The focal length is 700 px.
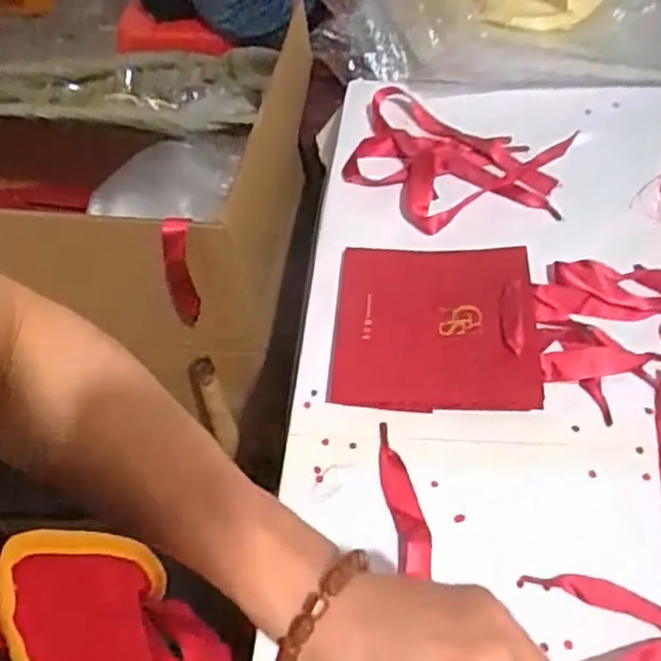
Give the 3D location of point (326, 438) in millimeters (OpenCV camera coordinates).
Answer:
(-2, 72, 467)

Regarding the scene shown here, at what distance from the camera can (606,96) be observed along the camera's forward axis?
0.647 meters

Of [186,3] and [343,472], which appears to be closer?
[343,472]

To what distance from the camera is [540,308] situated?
1.645 feet

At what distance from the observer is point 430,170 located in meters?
0.601

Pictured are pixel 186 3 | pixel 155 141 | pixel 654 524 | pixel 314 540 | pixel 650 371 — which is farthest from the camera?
pixel 186 3

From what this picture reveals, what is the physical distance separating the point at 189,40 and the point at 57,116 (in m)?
0.709

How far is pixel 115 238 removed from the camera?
594 mm

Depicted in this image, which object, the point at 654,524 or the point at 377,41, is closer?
the point at 654,524

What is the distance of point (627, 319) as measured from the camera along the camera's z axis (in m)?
0.507

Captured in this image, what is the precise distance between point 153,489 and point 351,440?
0.193 meters

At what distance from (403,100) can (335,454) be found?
359 mm

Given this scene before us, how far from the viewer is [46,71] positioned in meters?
1.206

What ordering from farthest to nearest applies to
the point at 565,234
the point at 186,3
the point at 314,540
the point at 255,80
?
the point at 186,3
the point at 255,80
the point at 565,234
the point at 314,540

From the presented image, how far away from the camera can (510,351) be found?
47.2 cm

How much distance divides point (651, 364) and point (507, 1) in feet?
1.581

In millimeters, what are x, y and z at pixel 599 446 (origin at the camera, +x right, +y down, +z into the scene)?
(176, 76, 455)

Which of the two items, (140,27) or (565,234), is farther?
(140,27)

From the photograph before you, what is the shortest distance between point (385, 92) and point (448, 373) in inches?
11.90

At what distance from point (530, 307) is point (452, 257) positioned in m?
0.074

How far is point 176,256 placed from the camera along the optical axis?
59.4cm

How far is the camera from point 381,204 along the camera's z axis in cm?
58.6

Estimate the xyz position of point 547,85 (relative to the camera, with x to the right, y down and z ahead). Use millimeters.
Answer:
(202, -227, 644)
